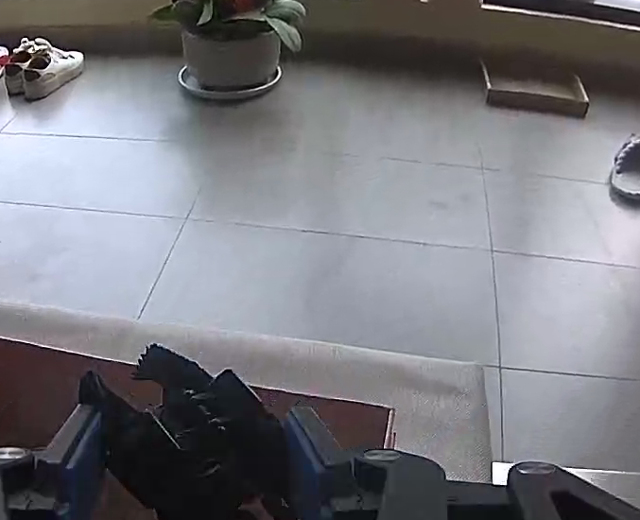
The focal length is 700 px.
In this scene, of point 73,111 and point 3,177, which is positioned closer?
point 3,177

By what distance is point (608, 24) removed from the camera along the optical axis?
1844 millimetres

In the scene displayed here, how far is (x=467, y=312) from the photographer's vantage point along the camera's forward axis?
1185mm

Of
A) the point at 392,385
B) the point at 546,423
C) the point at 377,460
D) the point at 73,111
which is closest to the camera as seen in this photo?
the point at 377,460

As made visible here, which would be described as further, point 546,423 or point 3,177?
point 3,177

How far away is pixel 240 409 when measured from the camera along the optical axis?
14.5 centimetres

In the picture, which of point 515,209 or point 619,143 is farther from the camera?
point 619,143

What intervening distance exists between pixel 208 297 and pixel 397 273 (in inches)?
13.28

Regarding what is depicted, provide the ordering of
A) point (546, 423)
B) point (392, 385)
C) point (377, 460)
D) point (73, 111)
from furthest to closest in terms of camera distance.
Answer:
point (73, 111)
point (546, 423)
point (392, 385)
point (377, 460)

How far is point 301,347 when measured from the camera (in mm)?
367

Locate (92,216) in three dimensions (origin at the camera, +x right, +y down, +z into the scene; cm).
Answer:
(-46.2, -8.8, 137.8)

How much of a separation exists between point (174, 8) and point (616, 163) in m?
1.166

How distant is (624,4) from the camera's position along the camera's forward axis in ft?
6.124

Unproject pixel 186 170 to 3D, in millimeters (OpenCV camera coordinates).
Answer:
(-290, -197, 1514)

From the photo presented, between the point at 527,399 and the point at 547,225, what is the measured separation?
0.470 metres

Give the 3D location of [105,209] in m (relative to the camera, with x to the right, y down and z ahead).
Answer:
(-0.439, -0.105, 1.396)

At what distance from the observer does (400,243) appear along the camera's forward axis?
1.327 m

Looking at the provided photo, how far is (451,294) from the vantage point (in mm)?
1217

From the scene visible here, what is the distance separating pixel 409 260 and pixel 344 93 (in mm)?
699

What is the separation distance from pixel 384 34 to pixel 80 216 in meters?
1.062

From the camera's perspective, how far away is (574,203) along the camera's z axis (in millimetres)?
1446

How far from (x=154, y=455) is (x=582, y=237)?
1.339m

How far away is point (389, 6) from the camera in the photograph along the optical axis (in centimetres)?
190.6
